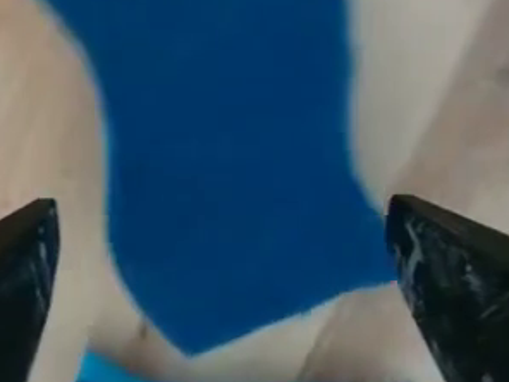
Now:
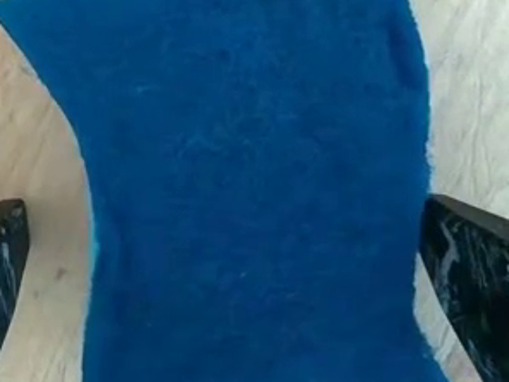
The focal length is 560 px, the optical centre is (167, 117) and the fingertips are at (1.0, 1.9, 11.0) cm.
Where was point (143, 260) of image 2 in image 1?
[143, 150]
